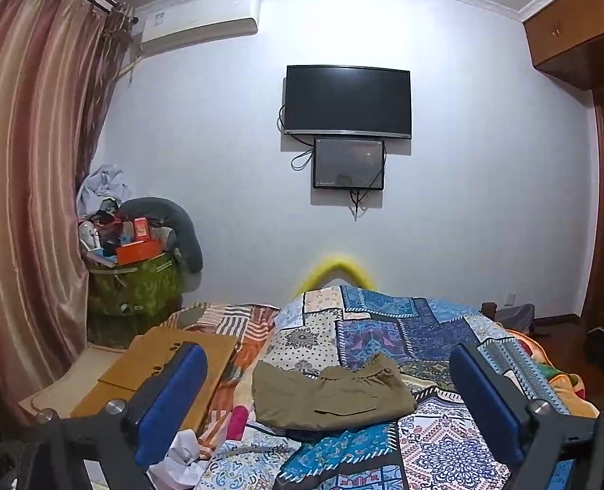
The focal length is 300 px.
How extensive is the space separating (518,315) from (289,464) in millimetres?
1765

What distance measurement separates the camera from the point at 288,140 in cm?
163.8

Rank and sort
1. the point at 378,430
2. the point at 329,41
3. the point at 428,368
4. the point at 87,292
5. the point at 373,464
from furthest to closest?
1. the point at 329,41
2. the point at 87,292
3. the point at 428,368
4. the point at 378,430
5. the point at 373,464

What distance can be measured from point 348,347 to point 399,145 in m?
1.260

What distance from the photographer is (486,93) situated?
1.469 m

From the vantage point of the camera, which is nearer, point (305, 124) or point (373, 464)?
point (373, 464)

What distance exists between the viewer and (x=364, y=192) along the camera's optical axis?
165.4cm

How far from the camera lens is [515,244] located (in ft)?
5.355

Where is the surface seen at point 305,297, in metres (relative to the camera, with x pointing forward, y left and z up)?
(1.036, -0.010, -0.185)

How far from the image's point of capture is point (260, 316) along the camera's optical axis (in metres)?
1.139

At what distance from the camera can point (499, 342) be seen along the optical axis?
0.646 meters

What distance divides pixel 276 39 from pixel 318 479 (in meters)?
2.037

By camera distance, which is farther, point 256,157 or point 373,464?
point 256,157

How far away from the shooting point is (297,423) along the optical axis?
0.471 meters

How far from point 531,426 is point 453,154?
72.48 inches

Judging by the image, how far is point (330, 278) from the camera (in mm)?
1743

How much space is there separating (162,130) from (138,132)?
0.201 m

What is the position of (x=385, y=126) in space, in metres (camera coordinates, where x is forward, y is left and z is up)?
(1.515, -0.456, 0.674)

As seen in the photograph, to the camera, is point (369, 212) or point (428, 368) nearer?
point (428, 368)

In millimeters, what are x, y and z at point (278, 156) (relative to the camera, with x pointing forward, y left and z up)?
(1658, 140, 514)

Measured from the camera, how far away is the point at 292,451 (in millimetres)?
429

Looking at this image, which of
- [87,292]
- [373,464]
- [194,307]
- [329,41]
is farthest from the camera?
[329,41]

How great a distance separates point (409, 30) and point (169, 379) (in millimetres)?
2100
